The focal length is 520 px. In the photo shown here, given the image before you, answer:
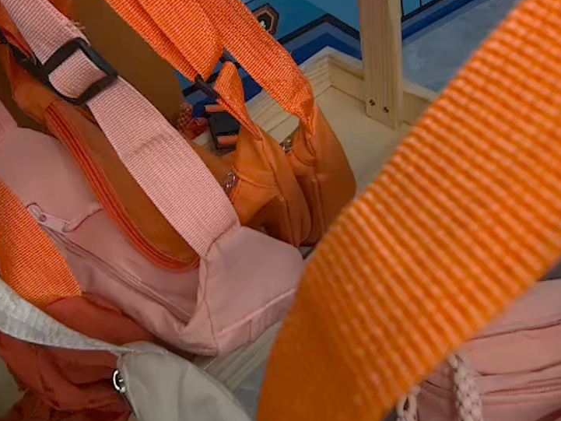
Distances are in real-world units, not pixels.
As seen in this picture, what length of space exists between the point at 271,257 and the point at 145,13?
0.517 ft

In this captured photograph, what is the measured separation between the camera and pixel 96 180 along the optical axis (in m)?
0.41

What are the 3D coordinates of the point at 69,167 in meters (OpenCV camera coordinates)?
(-0.177, -0.035, 0.428)

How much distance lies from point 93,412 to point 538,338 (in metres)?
0.32

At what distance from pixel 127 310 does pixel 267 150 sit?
14.1cm

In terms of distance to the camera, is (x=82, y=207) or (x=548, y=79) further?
(x=82, y=207)

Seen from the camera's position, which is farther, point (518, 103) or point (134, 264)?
point (134, 264)

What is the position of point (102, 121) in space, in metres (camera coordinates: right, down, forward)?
(-0.101, -0.048, 0.289)

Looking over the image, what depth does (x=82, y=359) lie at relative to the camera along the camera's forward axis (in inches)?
13.41

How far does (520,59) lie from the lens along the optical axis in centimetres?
6.0

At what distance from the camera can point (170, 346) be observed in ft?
1.11

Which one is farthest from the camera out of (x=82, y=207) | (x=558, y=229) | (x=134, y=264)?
(x=82, y=207)

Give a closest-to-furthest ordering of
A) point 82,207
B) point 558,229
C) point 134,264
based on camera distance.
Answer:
point 558,229 < point 134,264 < point 82,207

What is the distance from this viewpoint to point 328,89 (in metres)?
0.70

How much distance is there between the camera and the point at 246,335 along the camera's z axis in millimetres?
338

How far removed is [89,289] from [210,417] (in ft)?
0.45

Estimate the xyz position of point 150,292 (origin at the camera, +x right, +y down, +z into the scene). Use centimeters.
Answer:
(-9.2, 5.2, 36.8)

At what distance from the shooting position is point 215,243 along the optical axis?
1.027 feet

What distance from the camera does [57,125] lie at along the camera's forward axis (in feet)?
1.34

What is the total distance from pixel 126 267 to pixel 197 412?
12.9 centimetres

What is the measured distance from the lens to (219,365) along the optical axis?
338 mm

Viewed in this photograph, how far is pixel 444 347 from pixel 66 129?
15.89 inches

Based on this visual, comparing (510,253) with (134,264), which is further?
(134,264)
